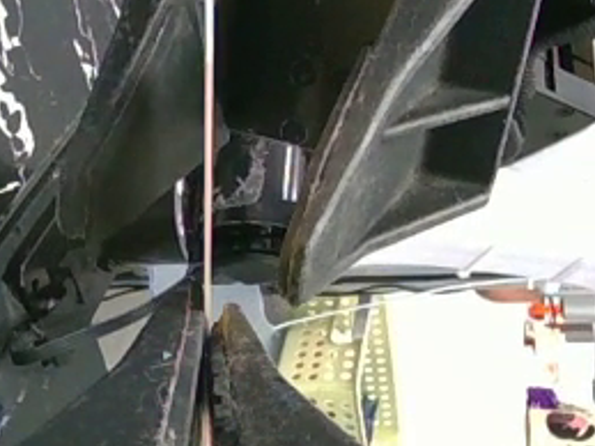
At what distance from the camera does the surface at column 93, row 196 appear in cm? Return JSON.
=> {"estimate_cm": 15.6}
Could you estimate how far the surface at column 313, row 56 is from the camera in cm? Return JSON.
=> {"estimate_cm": 20.7}
How far away from the viewer does the surface at column 288, row 111 sit in cm? Return JSON.
=> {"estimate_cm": 21.5}
